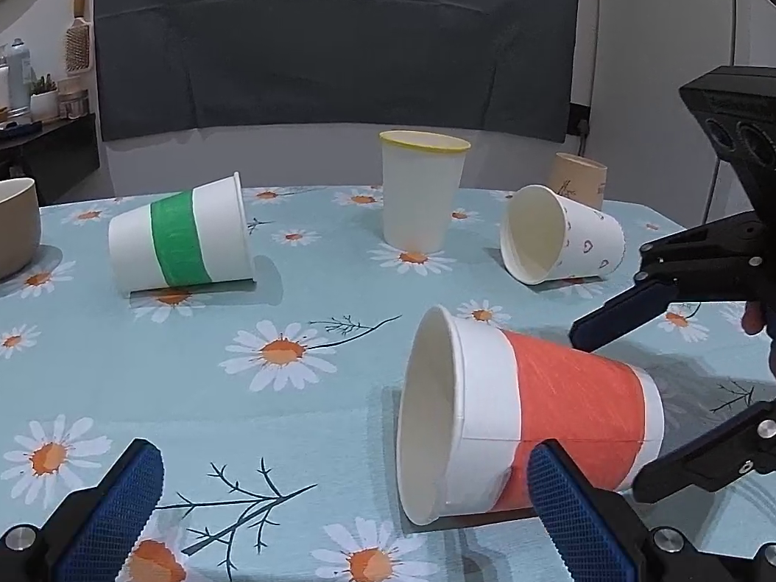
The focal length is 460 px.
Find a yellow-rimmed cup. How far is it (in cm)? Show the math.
Position in the image: (421, 190)
Opposite edges: (382, 190), (455, 196)
Apparent size = √((455 - 382)² + (196 - 190)²) = 73 px
Actual size ≈ 5.7 cm
Depth = focal length × actual size / apparent size = 460 × 5.7 / 73 = 35.9 cm
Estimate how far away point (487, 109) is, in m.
0.968
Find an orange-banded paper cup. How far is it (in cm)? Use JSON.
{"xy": [528, 418], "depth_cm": 12.3}
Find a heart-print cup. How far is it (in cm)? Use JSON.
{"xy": [556, 234], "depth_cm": 28.8}
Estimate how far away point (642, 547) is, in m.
0.063
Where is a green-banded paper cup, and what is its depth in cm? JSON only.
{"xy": [178, 242], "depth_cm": 25.9}
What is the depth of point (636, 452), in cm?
13.0
